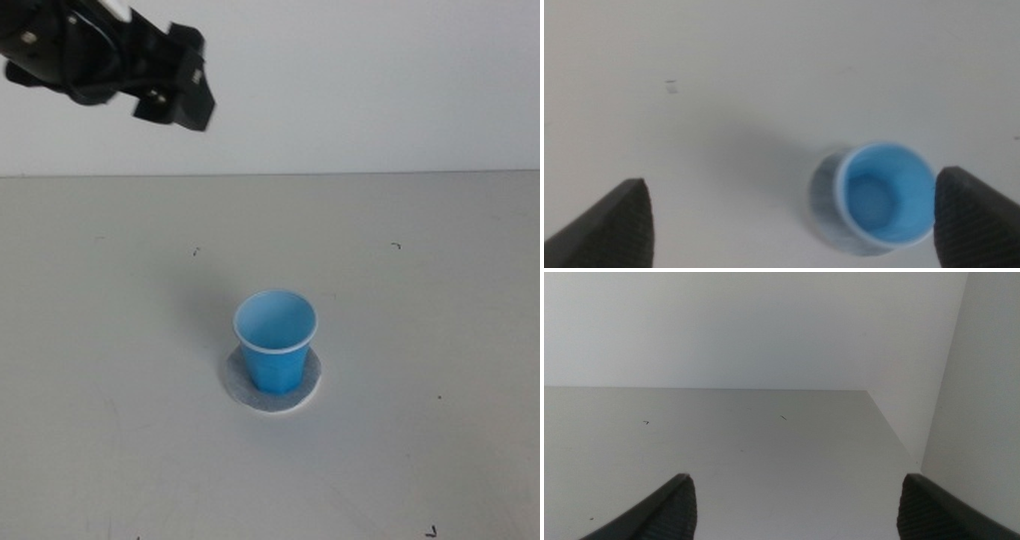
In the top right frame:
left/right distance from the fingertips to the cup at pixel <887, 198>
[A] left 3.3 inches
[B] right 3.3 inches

[B] right 3.3 inches

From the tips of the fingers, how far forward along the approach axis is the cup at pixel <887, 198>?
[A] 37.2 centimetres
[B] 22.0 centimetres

[B] 22.0 centimetres

